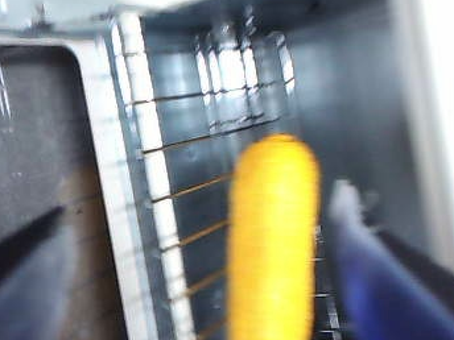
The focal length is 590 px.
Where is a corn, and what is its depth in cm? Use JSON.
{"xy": [272, 269], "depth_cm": 29.4}
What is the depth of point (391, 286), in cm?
10.2
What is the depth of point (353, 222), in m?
0.121
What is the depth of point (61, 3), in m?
0.291
